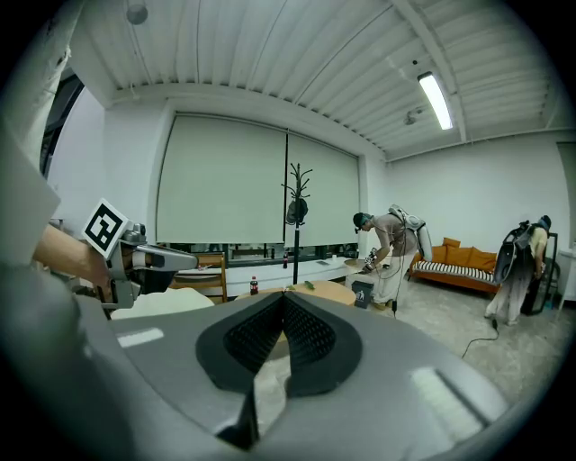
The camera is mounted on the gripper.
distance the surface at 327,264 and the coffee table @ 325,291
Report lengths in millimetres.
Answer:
It's about 1098 millimetres.
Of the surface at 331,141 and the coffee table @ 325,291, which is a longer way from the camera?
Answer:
That would be the surface at 331,141.
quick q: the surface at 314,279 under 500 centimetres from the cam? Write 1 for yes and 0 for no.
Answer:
1
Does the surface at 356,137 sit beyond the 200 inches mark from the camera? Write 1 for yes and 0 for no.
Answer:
0
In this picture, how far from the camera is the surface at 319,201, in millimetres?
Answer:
Maybe 2281 millimetres.
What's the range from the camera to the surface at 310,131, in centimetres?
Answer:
206 centimetres, roughly.
